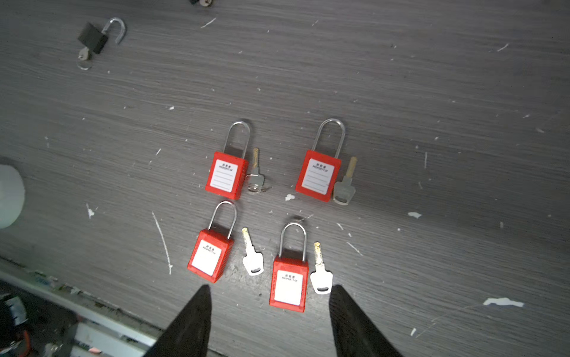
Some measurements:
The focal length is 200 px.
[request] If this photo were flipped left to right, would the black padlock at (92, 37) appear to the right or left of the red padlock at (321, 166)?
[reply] Right.
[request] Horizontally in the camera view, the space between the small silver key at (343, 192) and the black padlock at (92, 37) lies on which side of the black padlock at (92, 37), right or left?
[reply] Right.
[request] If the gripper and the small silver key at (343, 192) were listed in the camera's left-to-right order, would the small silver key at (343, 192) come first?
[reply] No.
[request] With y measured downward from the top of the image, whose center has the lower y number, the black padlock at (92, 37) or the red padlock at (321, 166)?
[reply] The black padlock.
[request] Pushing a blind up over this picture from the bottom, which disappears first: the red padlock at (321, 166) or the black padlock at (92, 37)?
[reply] The red padlock.
